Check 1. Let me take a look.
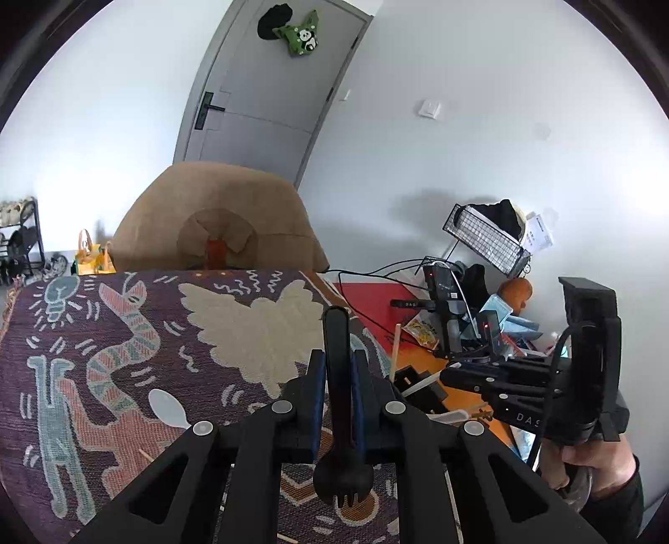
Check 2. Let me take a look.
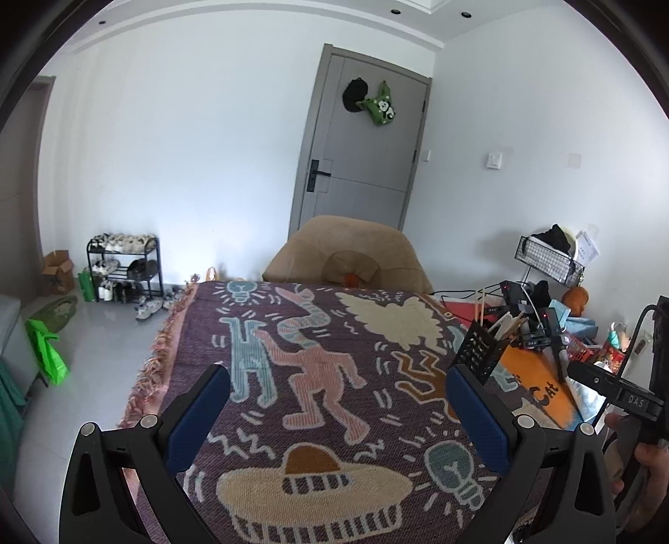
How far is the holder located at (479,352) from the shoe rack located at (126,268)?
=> 2211 millimetres.
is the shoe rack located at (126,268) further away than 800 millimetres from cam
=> Yes.
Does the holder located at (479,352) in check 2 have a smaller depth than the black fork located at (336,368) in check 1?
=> No.
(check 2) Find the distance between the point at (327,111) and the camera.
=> 1475 millimetres.
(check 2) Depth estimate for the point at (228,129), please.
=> 1394 millimetres.
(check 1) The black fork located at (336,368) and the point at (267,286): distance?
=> 411 millimetres.
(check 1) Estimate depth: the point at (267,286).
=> 498 millimetres.
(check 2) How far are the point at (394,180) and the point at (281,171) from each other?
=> 855 millimetres.
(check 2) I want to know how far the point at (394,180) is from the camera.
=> 1824 millimetres.
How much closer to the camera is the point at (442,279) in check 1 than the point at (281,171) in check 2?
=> 1070 millimetres.
